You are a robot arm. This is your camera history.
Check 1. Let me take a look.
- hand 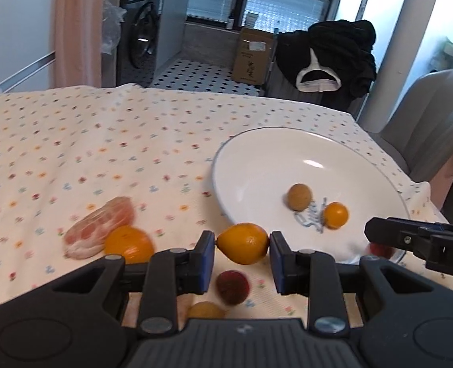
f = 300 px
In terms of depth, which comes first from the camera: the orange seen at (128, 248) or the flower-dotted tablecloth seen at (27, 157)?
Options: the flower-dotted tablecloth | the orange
the orange
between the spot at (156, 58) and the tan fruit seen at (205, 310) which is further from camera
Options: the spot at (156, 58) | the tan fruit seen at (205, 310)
the spot at (156, 58)
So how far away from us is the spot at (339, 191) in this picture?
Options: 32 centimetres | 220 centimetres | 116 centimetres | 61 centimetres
32 centimetres
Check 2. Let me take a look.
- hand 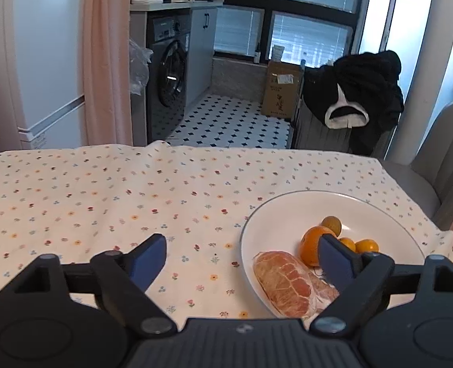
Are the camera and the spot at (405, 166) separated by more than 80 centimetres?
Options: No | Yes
Yes
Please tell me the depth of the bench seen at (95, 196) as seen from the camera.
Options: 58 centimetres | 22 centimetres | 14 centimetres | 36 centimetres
36 centimetres
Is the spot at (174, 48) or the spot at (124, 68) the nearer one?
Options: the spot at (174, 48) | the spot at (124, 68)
the spot at (124, 68)
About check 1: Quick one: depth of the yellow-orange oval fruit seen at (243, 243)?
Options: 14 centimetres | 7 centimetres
14 centimetres
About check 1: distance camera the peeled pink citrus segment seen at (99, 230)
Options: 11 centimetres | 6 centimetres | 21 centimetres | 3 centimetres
21 centimetres
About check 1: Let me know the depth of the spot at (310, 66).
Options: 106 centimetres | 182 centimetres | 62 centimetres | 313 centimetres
106 centimetres
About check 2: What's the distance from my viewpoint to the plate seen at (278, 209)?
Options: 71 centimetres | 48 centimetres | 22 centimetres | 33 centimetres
33 centimetres
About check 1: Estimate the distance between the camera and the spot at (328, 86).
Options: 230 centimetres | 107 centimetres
107 centimetres
